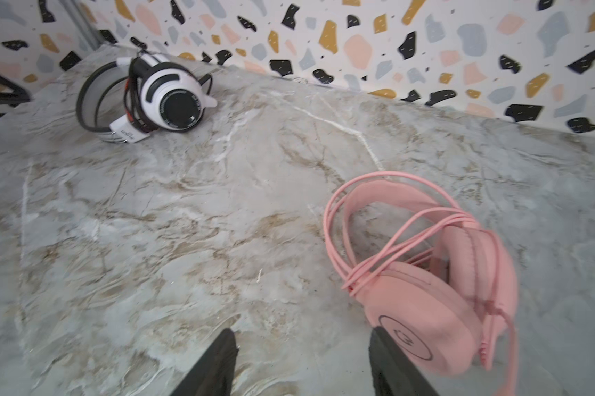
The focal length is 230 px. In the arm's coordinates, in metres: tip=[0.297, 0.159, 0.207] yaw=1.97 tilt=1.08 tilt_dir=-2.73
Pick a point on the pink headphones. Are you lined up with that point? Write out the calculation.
Pink headphones: pixel (443, 310)
Going straight down, the gripper lands at: (305, 365)
Gap right in the picture ~ 0.110 m
Gap up in the picture ~ 0.029 m
Picture right, in the arm's axes = (cos(yaw), sin(yaw)) = (cos(1.97), sin(1.97)) = (-0.389, 0.921)
Picture up, in the arm's axes = (-sin(yaw), cos(yaw)) = (-0.921, -0.389)
Move = gap right * picture right + gap up * picture up = 0.110 * (-0.389, 0.921) + 0.029 * (-0.921, -0.389) = (-0.069, 0.090) m
Target = tip + move = (0.297, 0.159) + (-0.069, 0.090) = (0.228, 0.249) m
Distance to move = sqrt((-0.069)**2 + 0.090**2) = 0.113 m
Lined up (within 0.02 m)? 0.113 >= 0.02, so no
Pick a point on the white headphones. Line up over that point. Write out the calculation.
White headphones: pixel (165, 100)
Going straight down, the gripper lands at: (305, 365)
Gap right in the picture ~ -0.213 m
Gap up in the picture ~ 0.329 m
Picture right, in the arm's axes = (cos(yaw), sin(yaw)) = (cos(1.97), sin(1.97)) = (-0.389, 0.921)
Picture up, in the arm's axes = (-sin(yaw), cos(yaw)) = (-0.921, -0.389)
Move = gap right * picture right + gap up * picture up = -0.213 * (-0.389, 0.921) + 0.329 * (-0.921, -0.389) = (-0.220, -0.324) m
Target = tip + move = (0.297, 0.159) + (-0.220, -0.324) = (0.077, -0.165) m
Distance to move = sqrt((-0.220)**2 + (-0.324)**2) = 0.392 m
Lined up to begin with (within 0.02 m)? 0.392 >= 0.02, so no
